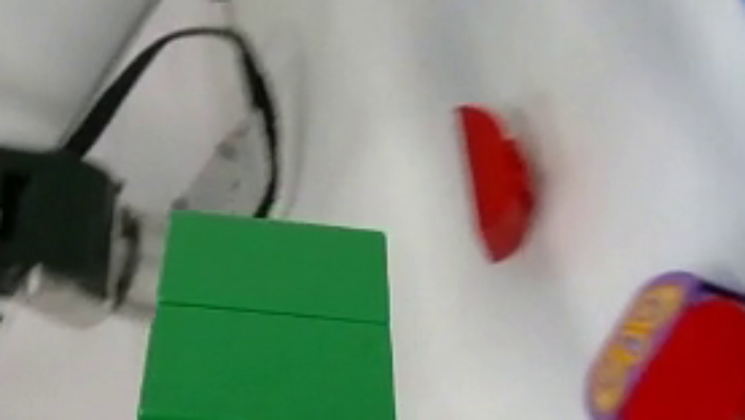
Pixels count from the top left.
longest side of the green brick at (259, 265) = 3.1 centimetres
